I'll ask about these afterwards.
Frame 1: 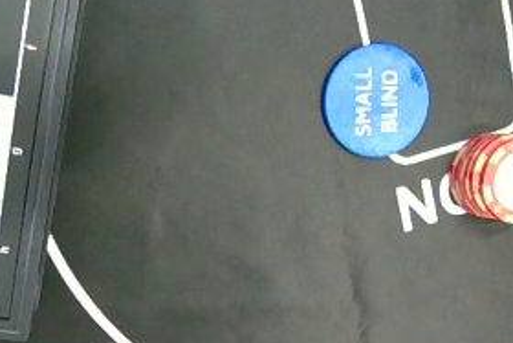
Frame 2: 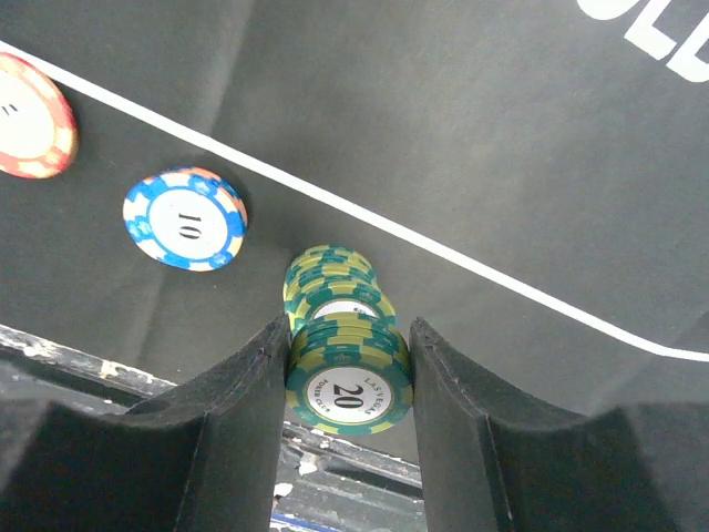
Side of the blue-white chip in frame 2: left.
